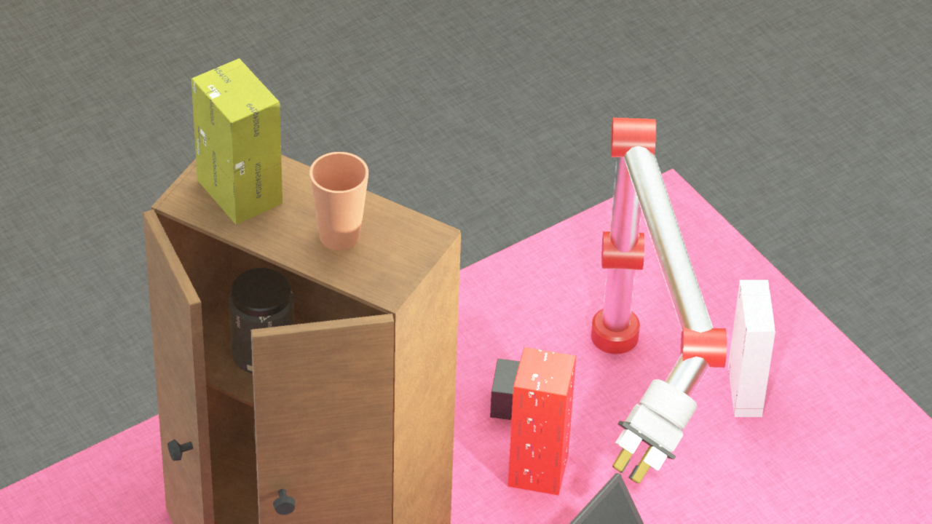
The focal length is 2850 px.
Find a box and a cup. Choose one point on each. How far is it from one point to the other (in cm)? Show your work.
Box: at (751, 348), depth: about 390.1 cm
Cup: at (339, 198), depth: about 333.8 cm
Gap in the image plane: about 57.1 cm
Depth gap = 390.1 - 333.8 = 56.3 cm
Distance = sqrt(gap in the image plane^2 + depth gap^2) = sqrt(57.1^2 + 56.3^2) = 80.2 cm
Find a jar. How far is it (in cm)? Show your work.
Position in the image: (257, 309)
Edges: (230, 321), (293, 318)
Span in the image = sqrt((293 - 230)^2 + (321 - 318)^2) = 63 px
True span: about 8.0 cm
Distance = focal length * true span / span in the image = 2850 * 8.0 / 63 = 361.9 cm
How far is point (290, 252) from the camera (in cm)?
341.0
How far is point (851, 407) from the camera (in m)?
4.024
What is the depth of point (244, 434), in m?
3.951
